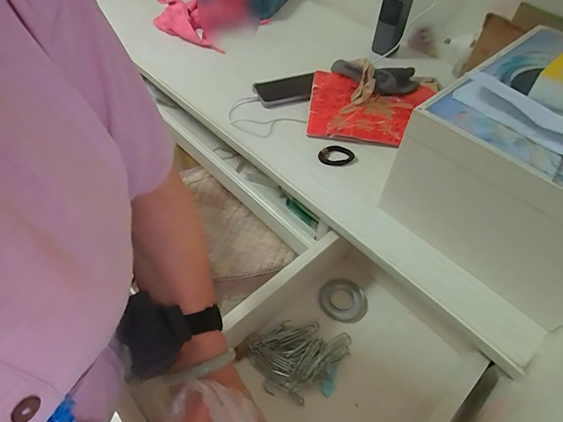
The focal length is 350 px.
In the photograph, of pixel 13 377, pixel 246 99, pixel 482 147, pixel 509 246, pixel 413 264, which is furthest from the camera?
pixel 246 99

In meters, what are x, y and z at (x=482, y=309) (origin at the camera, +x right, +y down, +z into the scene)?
(0.267, 0.131, 0.454)

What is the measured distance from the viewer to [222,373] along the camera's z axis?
306 millimetres

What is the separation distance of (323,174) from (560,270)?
35.5cm

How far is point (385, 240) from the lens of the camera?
1.686ft

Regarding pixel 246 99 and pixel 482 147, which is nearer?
pixel 482 147

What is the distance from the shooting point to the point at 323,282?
64.0 cm

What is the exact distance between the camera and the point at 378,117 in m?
0.675

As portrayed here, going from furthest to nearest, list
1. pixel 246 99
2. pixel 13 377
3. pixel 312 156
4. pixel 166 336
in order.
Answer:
pixel 246 99 → pixel 312 156 → pixel 166 336 → pixel 13 377

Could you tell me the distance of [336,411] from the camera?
1.686 feet

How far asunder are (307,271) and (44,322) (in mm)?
522

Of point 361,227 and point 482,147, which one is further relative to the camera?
point 361,227

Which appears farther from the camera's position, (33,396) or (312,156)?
(312,156)

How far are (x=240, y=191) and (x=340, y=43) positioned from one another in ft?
1.974

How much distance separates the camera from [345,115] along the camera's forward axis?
2.224 ft

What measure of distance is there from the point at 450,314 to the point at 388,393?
0.176 metres

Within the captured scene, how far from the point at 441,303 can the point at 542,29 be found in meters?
0.456

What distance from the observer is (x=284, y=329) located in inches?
22.39

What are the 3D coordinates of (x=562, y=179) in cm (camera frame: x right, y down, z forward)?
(28.6, -3.2, 35.2)

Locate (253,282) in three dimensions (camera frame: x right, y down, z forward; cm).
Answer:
(-7.2, 18.5, 89.8)

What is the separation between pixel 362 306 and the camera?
2.015ft

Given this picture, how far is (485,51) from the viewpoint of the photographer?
0.712m

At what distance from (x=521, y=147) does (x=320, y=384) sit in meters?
0.424
